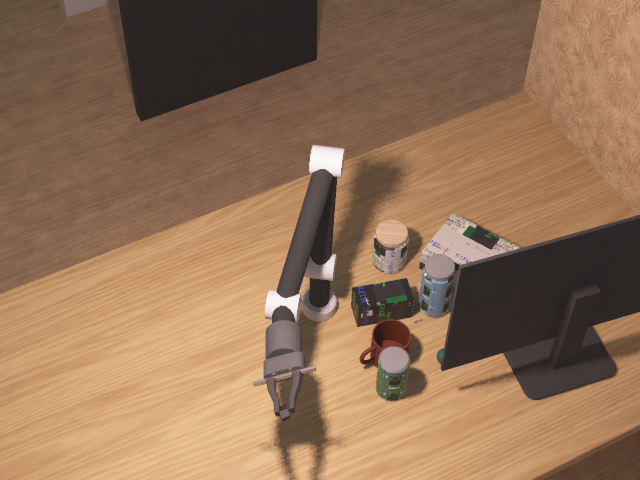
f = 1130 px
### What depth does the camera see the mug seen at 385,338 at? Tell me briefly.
Close to 8.3 ft.

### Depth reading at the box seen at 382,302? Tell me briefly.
Approximately 8.3 ft.

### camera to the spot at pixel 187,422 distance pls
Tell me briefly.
Approximately 7.9 ft.

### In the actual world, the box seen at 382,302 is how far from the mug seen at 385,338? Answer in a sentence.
They're about 0.3 ft apart.

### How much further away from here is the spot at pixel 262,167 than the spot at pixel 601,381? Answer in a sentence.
It's 4.2 ft deeper.

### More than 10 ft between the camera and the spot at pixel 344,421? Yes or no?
no

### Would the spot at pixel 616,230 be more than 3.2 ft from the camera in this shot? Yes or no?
yes

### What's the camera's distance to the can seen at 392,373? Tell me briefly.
7.7 ft.

